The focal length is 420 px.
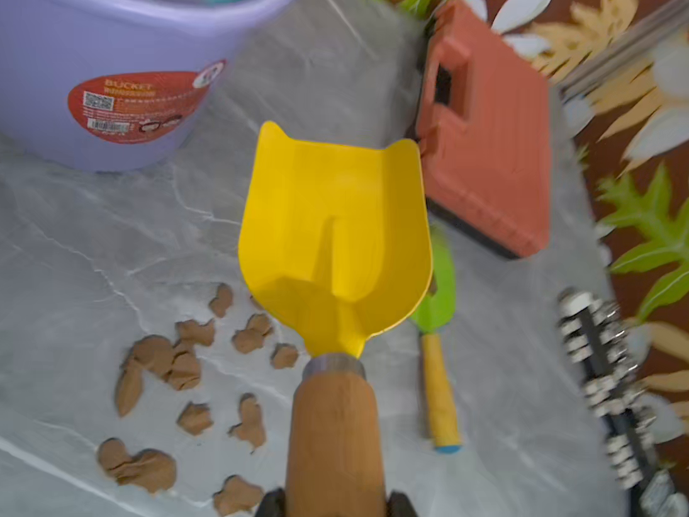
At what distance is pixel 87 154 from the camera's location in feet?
0.903

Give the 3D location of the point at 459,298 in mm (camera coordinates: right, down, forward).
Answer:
(126, 42, 472)

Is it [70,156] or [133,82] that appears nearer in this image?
[133,82]

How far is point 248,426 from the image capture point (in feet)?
1.013

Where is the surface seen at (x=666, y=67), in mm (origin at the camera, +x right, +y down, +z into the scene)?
(504, -278, 693)

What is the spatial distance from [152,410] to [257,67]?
0.997 ft

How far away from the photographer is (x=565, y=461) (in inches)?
19.28

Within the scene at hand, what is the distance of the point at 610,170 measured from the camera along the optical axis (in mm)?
747

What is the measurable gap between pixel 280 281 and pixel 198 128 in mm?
259

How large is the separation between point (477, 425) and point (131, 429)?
0.327 metres

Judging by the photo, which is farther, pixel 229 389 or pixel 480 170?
pixel 480 170

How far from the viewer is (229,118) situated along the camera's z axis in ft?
1.247

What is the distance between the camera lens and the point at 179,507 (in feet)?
0.885

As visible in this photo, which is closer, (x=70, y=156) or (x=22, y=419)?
(x=22, y=419)

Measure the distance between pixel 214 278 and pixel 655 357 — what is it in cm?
68.5

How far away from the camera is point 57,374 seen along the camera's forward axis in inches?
10.12

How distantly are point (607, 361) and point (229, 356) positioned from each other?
502 millimetres

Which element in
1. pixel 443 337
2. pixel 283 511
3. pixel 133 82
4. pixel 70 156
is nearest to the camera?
pixel 283 511

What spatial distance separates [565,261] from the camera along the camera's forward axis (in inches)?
24.12

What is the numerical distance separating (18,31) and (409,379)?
36.0 cm

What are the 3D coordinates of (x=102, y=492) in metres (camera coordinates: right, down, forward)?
(-0.150, 0.136, 0.251)

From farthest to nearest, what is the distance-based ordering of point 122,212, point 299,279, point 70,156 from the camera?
point 122,212 > point 70,156 > point 299,279

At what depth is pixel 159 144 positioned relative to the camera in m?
0.293
